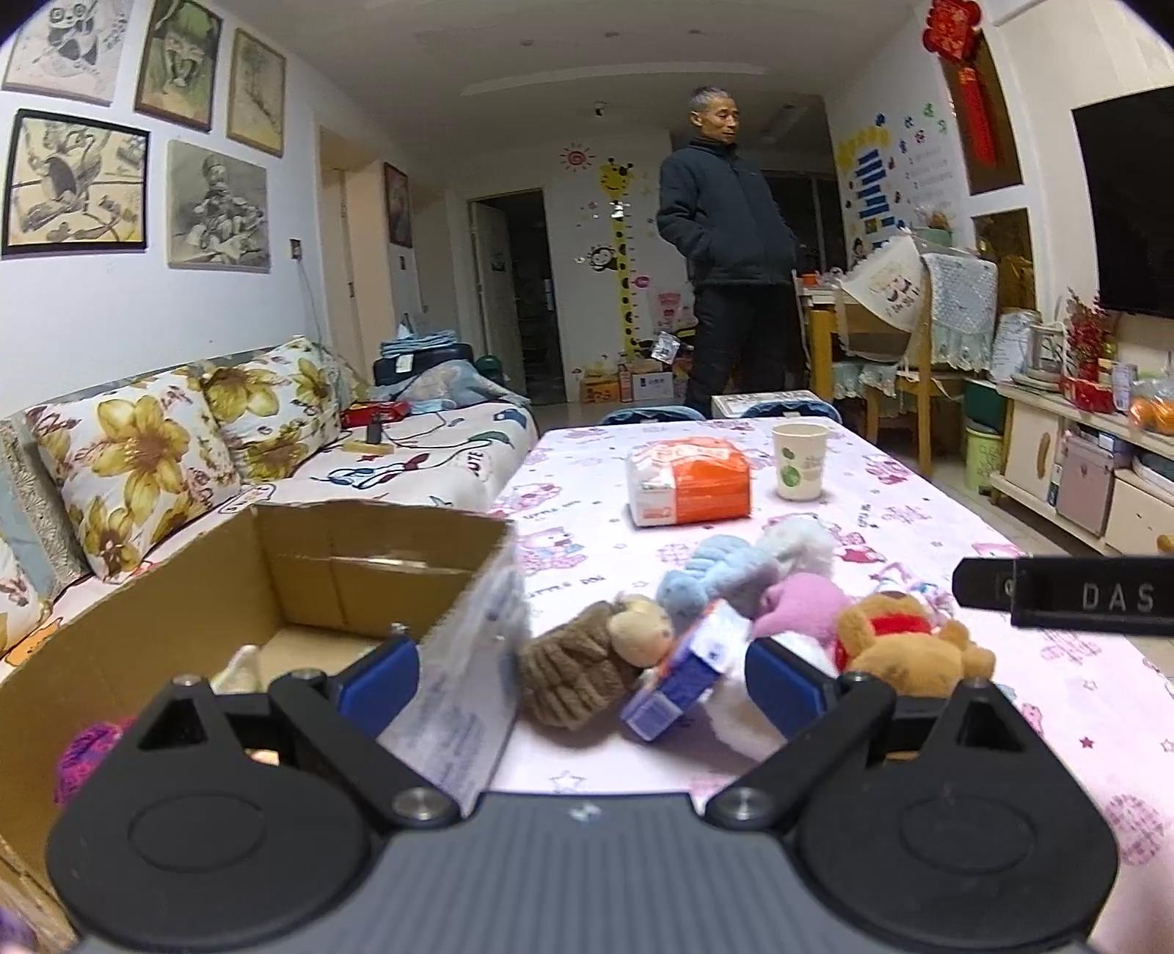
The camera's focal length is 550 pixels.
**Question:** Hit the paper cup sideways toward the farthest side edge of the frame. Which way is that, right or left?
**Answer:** left

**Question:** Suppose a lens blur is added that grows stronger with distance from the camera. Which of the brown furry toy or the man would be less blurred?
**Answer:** the brown furry toy

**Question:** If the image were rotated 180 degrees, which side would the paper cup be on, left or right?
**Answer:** left

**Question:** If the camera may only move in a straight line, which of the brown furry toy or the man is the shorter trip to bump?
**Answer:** the brown furry toy

